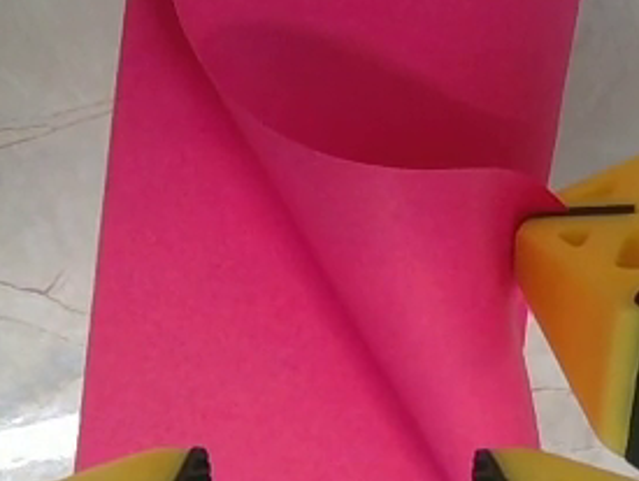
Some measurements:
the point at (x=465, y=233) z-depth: 15.9 cm
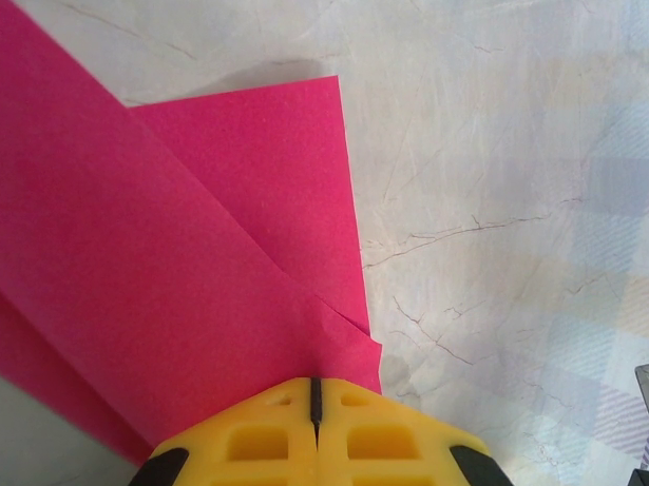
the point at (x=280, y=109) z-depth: 7.3 cm
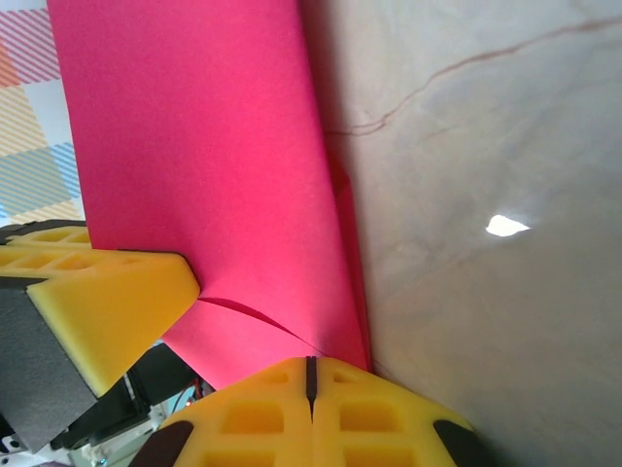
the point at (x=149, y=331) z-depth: 10.7 cm
